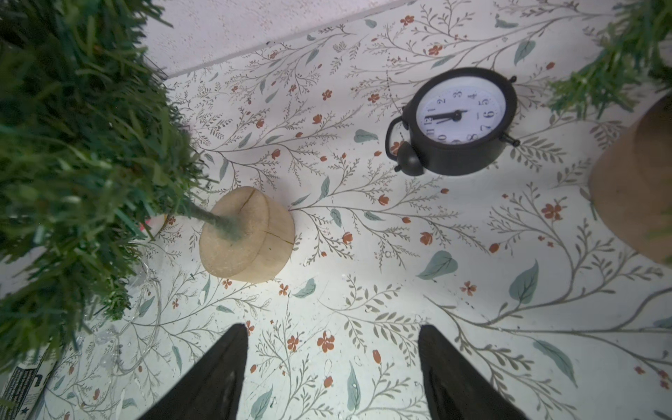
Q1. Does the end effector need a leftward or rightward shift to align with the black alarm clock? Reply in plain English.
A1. The lateral correction needed for the black alarm clock is to the right.

